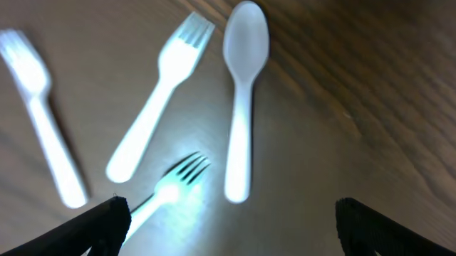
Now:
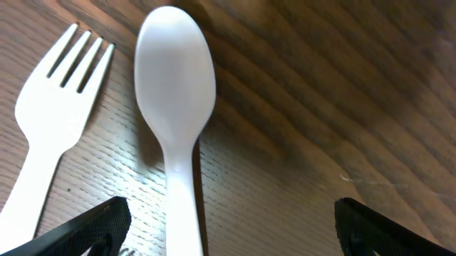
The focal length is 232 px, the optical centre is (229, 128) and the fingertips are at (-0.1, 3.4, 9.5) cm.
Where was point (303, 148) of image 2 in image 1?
[319, 92]
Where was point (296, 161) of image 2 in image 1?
[314, 100]
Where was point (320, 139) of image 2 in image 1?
[330, 86]
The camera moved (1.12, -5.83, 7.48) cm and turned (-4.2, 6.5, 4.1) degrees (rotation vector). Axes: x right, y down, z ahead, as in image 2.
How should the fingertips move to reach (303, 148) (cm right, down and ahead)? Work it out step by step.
In image 1: (319, 92)
Lens distortion: small
Without the rotation = (319, 92) rotated by (4.2, -6.5, -4.1) degrees = (288, 71)
Shift in y = 71 − 148 = -77 px
Pixels from centre = 71 − 128 = -57 px
Depth = (focal length × move down − pixels from centre × move ahead) / shift = (232 × (-5.83) − (-57) × 7.48) / (-77) = (-1352.56 − (-426.36)) / (-77) = -926.2 / (-77) = 12.0 cm
Right of the camera = (x − centre x) × depth / focal length = (303 − 229) × 12.0 / 232 = 3.8 cm
Down from the camera = (y − centre y) × depth / focal length = (148 − 128) × 12.0 / 232 = 1.0 cm
From the fingertips = (right, down, depth) − fingertips = (3.8, 1.0, 12.0) − (-0.1, 3.4, 9.5) = (3.9, -2.4, 2.5) cm
Between the fingers? no
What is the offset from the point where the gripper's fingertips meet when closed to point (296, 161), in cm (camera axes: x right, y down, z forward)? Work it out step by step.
In image 1: (314, 100)
Lens distortion: small
Without the rotation = (314, 100) rotated by (4.2, -6.5, -4.1) degrees = (283, 79)
Shift in y = 79 − 161 = -82 px
Pixels from centre = 79 − 128 = -49 px
Depth = (focal length × move down − pixels from centre × move ahead) / shift = (232 × (-5.83) − (-49) × 7.48) / (-82) = (-1352.56 − (-366.52)) / (-82) = -986.04 / (-82) = 12.0 cm
Right of the camera = (x − centre x) × depth / focal length = (296 − 229) × 12.0 / 232 = 3.5 cm
Down from the camera = (y − centre y) × depth / focal length = (161 − 128) × 12.0 / 232 = 1.7 cm
From the fingertips = (right, down, depth) − fingertips = (3.5, 1.7, 12.0) − (-0.1, 3.4, 9.5) = (3.6, -1.7, 2.5) cm
Between the fingers? no
